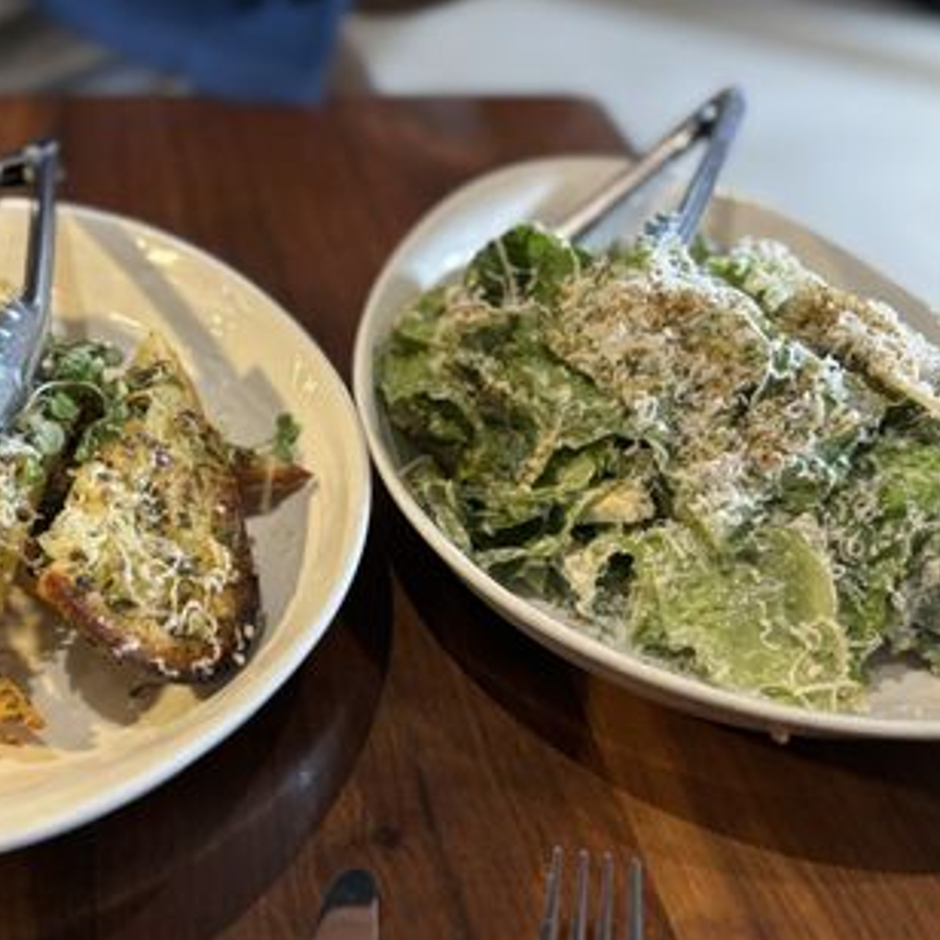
| the romaine lettuce leaf at [746, 611] physical width (cm) | 5.4 |
| the toasted bread at [157, 535] aperture needed (cm) | 6.3 |
